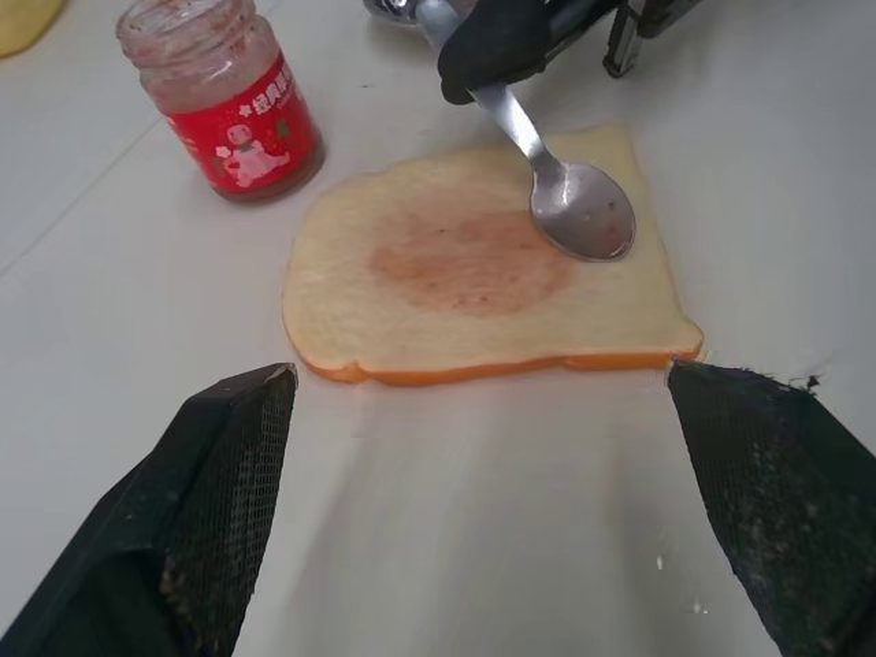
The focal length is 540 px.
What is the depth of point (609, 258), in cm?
17.6
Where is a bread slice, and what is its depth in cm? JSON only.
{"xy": [424, 279], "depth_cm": 18.9}
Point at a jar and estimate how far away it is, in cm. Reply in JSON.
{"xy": [208, 55], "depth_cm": 19.9}
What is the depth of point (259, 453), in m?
0.08
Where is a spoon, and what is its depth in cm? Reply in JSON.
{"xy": [585, 215], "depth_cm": 17.9}
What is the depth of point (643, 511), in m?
0.14
